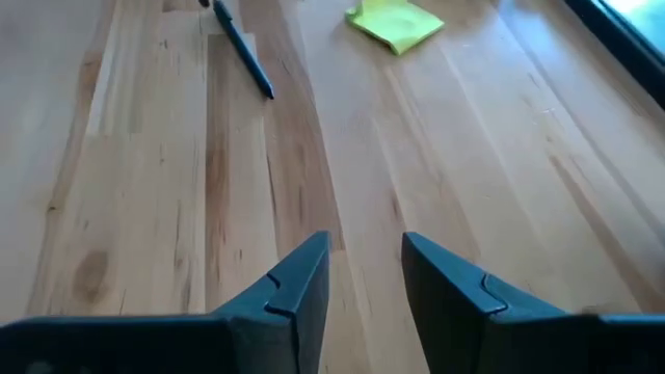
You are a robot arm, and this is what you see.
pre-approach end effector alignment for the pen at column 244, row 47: 0.096 m to the left, 0.068 m up.
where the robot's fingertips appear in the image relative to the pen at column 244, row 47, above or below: Below.
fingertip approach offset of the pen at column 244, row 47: 0.233 m.
